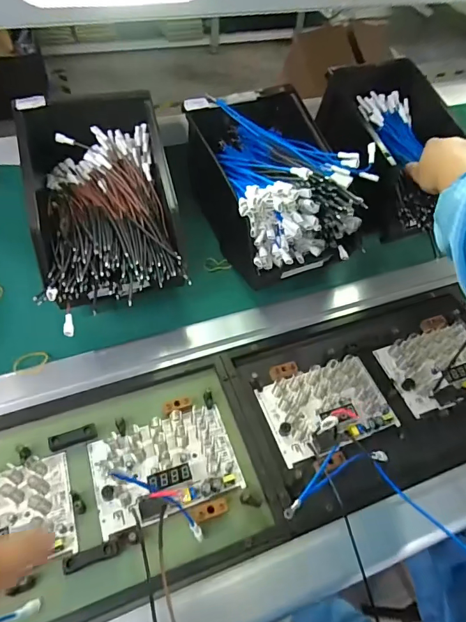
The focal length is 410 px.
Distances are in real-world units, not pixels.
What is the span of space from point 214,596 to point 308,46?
1.29 meters

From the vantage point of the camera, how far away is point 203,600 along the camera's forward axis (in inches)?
13.45

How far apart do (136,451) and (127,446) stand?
0.01m

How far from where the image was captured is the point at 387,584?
0.99 m

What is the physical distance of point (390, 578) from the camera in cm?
100.1

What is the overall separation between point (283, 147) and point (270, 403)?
1.024 feet

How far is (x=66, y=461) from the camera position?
0.40 metres

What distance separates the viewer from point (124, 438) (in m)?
0.41

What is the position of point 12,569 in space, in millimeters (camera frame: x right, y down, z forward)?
(-73, 85, 134)

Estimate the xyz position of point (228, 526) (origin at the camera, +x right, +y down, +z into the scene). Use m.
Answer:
(-0.004, 0.201, 0.380)

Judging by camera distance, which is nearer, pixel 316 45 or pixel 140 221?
pixel 140 221

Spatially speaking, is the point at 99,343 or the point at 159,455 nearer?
the point at 159,455

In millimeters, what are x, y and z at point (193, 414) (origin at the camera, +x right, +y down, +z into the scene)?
(-42, 110, 433)

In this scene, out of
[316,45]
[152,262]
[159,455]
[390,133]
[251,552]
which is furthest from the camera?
[316,45]

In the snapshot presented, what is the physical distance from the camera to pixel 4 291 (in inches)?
19.23

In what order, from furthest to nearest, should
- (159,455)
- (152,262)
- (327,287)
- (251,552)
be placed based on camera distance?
(327,287)
(152,262)
(159,455)
(251,552)

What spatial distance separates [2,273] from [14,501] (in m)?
0.27

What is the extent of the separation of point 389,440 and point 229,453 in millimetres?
173

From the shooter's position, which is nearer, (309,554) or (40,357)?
(309,554)

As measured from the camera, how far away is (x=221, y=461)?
412 mm

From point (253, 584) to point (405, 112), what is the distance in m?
0.67

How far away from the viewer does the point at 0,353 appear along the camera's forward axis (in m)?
0.46

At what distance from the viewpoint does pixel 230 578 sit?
1.154 feet
